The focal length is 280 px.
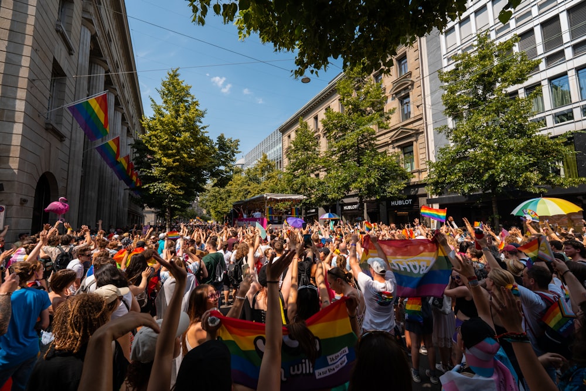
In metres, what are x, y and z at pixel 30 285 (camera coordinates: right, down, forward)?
(-3.51, 1.20, 3.78)

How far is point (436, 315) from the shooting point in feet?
15.6

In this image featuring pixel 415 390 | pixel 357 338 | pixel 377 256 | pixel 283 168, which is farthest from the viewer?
pixel 283 168

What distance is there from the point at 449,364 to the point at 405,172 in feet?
64.6

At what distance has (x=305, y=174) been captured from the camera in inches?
1169

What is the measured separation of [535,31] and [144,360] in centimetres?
2477

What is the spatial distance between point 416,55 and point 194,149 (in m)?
19.8

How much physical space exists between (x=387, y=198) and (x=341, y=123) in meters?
7.22

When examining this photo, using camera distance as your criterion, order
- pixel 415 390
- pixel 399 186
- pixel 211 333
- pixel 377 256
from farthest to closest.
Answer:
pixel 399 186 → pixel 377 256 → pixel 415 390 → pixel 211 333

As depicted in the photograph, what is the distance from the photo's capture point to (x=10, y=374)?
9.88 ft

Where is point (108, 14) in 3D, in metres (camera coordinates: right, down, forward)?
(-14.72, -14.37, 22.56)

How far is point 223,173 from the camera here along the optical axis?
24484mm

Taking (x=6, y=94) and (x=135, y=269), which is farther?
(x=6, y=94)

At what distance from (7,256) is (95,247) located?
9.03 ft

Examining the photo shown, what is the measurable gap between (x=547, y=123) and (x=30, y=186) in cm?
2706

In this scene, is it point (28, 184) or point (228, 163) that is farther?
point (228, 163)

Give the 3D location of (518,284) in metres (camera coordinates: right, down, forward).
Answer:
(3.28, 1.29, 4.12)

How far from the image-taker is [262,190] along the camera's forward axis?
152 ft

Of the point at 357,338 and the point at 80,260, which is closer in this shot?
the point at 357,338

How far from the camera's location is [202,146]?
20.9 m

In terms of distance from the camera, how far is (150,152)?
864 inches

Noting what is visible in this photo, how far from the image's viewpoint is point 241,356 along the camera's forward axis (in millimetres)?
2375

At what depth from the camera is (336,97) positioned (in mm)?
32844
